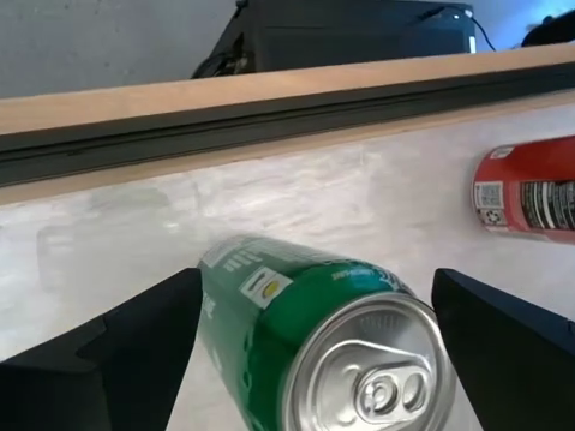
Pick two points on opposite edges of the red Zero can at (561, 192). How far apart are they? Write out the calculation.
Real size: about 5.9 cm
Edges: (561, 138), (561, 241)
Apparent size = 241 - 138 = 103 px
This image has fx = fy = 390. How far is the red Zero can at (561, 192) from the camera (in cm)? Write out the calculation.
Depth = focal length * real size / apparent size = 390 * 5.9 / 103 = 22.3 cm
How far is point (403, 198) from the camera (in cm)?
24.9
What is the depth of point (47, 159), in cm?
17.5
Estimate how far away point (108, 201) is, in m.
0.189
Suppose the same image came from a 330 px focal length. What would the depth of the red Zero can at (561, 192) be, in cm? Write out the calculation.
Depth = focal length * real size / apparent size = 330 * 5.9 / 103 = 18.9 cm
